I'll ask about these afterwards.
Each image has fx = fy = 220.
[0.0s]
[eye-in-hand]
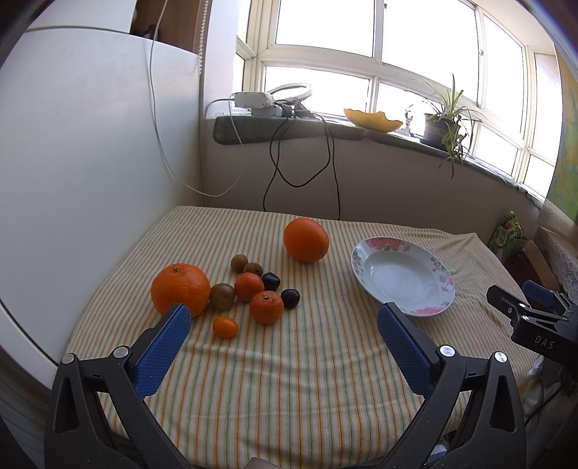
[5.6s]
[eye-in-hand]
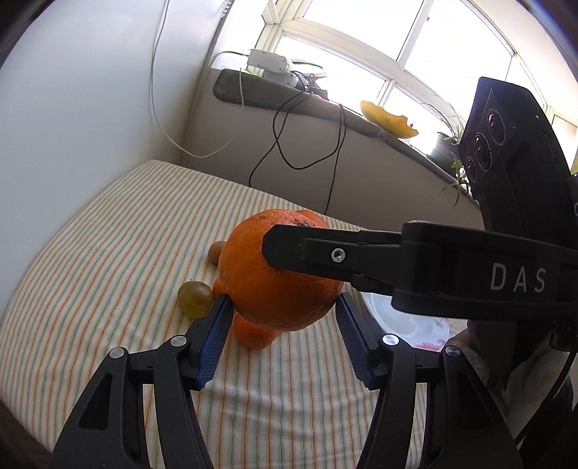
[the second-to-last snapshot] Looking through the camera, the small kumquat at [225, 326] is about 22 cm away.
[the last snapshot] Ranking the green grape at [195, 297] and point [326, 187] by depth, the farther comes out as point [326, 187].
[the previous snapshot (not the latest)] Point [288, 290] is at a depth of 27 cm.
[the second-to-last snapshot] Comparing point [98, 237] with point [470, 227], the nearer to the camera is point [98, 237].
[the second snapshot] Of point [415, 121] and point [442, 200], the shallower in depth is point [442, 200].
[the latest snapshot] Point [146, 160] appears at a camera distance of 35 cm.
